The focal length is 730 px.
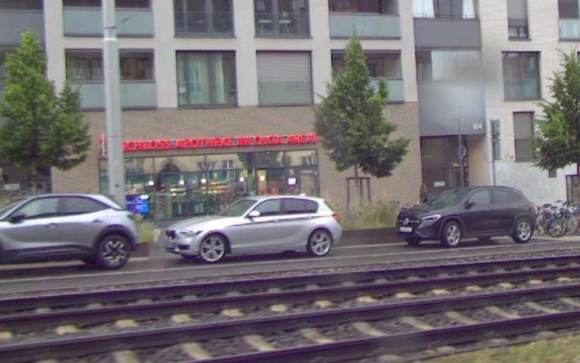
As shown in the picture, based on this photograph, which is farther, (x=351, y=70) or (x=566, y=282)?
(x=351, y=70)

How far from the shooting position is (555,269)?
38.5 ft

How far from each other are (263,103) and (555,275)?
71.1 ft

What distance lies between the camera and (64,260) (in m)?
15.9

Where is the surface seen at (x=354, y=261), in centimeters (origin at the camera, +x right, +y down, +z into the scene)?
(113, 133, 1269)

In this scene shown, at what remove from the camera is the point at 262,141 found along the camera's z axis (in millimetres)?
31512

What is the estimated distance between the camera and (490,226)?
20.5 m

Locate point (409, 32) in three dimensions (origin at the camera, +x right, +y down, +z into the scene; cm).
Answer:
(561, -668, 3349)

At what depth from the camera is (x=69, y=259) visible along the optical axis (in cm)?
1563

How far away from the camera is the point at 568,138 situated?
2673 centimetres

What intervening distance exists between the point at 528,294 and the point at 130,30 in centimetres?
2391

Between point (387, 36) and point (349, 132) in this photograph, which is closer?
point (349, 132)

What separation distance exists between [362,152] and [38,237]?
13.1 meters

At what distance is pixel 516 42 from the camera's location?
116 ft

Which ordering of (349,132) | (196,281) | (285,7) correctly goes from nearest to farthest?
(196,281), (349,132), (285,7)

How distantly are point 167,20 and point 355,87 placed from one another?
954 centimetres

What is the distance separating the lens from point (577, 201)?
2483cm

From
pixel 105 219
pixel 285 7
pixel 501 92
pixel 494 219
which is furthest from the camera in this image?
pixel 501 92

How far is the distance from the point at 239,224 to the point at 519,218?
8.91 metres

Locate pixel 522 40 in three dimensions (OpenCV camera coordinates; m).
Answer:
(11.49, -6.69, 35.23)

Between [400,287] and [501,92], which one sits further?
[501,92]

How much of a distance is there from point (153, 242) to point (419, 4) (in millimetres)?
19507

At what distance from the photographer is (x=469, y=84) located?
113 feet
